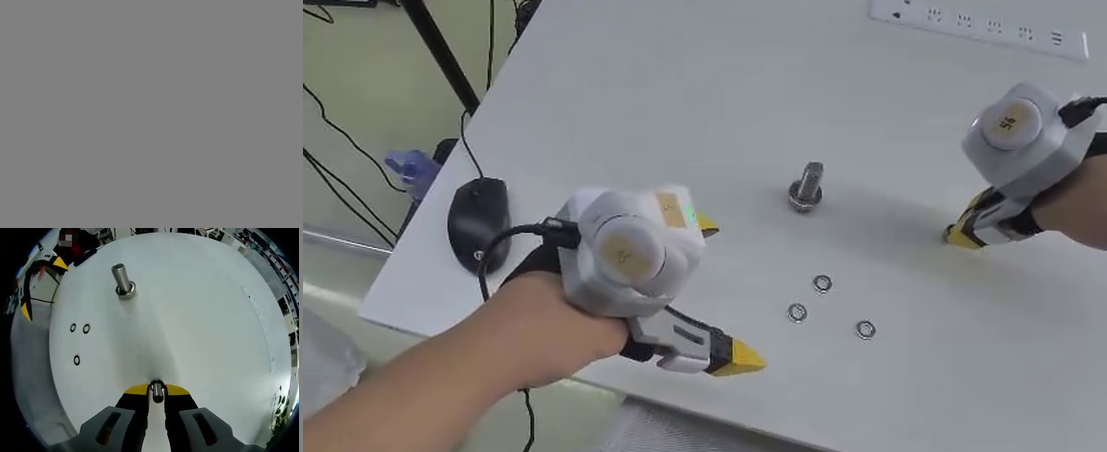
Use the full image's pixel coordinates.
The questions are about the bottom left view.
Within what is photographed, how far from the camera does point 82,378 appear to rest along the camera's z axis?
135 millimetres

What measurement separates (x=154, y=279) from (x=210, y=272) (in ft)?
0.518

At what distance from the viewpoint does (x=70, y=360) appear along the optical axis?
0.465 ft

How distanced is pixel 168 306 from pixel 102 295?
0.443 feet

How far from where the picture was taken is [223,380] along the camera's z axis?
0.130m

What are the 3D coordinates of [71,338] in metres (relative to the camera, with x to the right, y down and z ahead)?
(-0.163, -0.007, 0.150)

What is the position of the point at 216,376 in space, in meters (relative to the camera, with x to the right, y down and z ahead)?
(0.103, 0.057, 0.131)

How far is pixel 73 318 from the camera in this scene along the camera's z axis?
159mm

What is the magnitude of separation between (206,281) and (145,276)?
5.35 inches

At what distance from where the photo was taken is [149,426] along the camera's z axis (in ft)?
0.387

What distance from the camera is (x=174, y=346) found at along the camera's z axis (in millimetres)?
143

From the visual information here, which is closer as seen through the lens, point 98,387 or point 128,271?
point 98,387

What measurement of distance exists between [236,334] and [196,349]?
0.101 metres

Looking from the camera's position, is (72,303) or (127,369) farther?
(72,303)

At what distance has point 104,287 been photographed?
171 mm

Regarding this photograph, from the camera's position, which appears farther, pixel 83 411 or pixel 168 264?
pixel 168 264

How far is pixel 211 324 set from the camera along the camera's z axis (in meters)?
0.149
